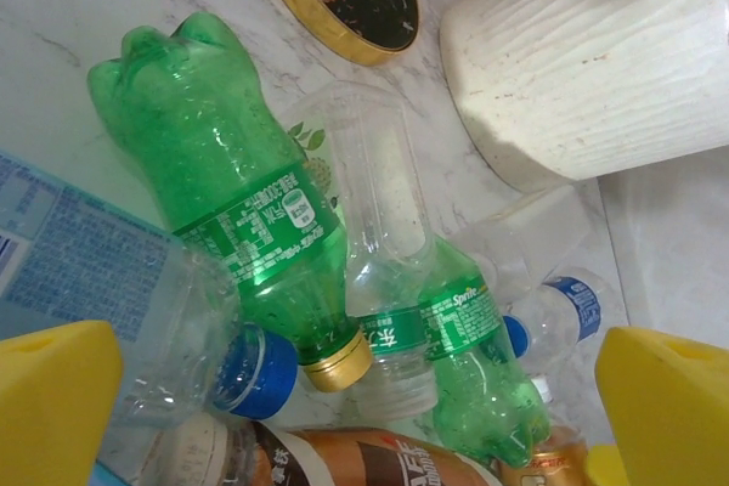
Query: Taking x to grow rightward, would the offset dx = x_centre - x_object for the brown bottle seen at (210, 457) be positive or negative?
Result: positive
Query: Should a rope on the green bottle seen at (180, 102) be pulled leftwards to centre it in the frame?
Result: no
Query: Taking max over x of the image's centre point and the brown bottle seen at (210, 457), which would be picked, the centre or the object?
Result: the centre
